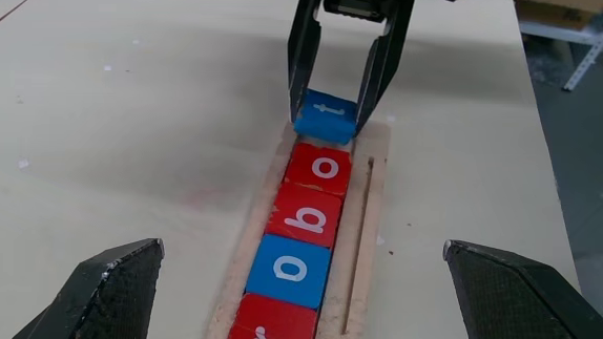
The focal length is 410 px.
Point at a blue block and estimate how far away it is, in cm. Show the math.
Pixel: (289, 271)
Endpoints: (253, 261), (325, 280)
Apparent size = √((325 − 253)² + (280 − 261)²) = 74 px
Actual size ≈ 2.9 cm
Distance = focal length × actual size ÷ apparent size = 410 × 2.9 ÷ 74 = 16.1 cm
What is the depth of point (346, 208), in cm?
18.9
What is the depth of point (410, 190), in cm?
20.4
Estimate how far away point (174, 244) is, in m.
0.17
